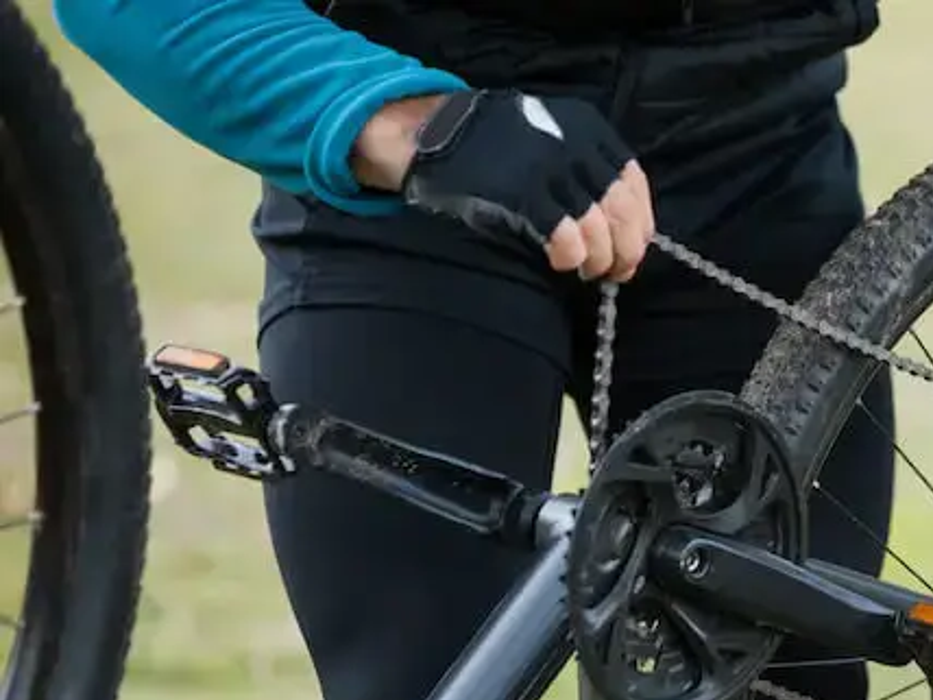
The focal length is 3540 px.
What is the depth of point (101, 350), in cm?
260.0
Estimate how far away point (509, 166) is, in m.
1.917
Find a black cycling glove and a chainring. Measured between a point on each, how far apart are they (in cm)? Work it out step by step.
Black cycling glove: pixel (513, 162), depth: about 191.9 cm
Chainring: pixel (624, 526), depth: about 196.0 cm
Gap across the image: about 20.5 cm
Depth gap = 196.0 - 191.9 = 4.1 cm
Straight-line distance = sqrt(gap across the image^2 + depth gap^2) = sqrt(20.5^2 + 4.1^2) = 20.9 cm
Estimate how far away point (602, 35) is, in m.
2.223
